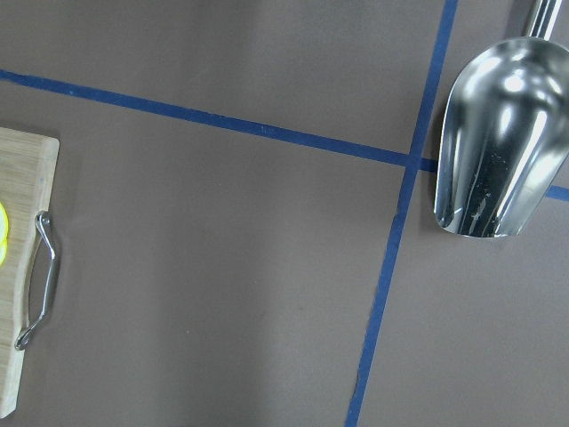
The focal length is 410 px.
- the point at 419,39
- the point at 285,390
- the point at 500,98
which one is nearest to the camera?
the point at 500,98

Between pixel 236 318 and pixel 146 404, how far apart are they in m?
0.110

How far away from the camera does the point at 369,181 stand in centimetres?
33.6

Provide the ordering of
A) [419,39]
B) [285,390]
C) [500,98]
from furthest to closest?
[285,390] → [419,39] → [500,98]

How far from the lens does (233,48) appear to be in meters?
0.334

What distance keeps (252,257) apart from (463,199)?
174 millimetres

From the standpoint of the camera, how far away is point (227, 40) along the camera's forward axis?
33.4 cm

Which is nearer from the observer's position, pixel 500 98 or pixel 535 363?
pixel 500 98

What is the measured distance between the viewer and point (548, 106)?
11.39 inches

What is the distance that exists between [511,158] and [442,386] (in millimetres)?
193

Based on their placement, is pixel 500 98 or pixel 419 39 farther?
pixel 419 39

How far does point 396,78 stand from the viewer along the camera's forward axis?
13.00 inches

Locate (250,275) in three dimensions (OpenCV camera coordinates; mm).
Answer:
(-30, 53, 345)

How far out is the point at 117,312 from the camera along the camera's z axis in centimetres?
35.1

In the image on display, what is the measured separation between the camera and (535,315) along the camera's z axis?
0.337 m

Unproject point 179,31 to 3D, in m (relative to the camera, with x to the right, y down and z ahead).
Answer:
(-0.087, -0.147, 0.335)

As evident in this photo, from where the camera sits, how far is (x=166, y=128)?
0.340 meters

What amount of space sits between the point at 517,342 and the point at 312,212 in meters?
0.201

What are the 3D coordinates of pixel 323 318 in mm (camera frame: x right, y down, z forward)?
(31, 89, 344)

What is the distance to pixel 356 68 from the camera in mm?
331

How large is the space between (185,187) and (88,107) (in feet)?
0.342

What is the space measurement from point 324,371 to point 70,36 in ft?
1.150

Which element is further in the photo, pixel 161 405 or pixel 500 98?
pixel 161 405
